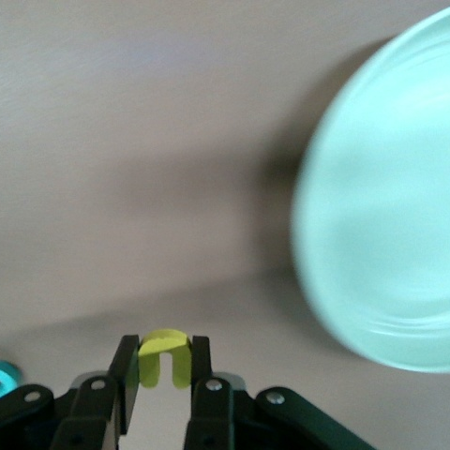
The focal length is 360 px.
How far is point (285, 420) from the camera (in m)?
0.099
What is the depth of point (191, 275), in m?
0.210
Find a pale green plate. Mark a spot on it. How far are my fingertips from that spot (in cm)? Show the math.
Where the fingertips would meet: at (166, 358), depth ~ 16.4 cm
Pale green plate: at (391, 211), depth ~ 20.7 cm
Forward = object depth - fingertip depth = 20.7 - 16.4 = 4.3 cm
Right of the fingertips ~ 12.6 cm
Down from the fingertips ~ -6.8 cm
Distance = sqrt(forward**2 + right**2 + down**2) = sqrt(4.3**2 + 12.6**2 + (-6.8)**2) = 14.9 cm
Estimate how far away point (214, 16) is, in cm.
17.5
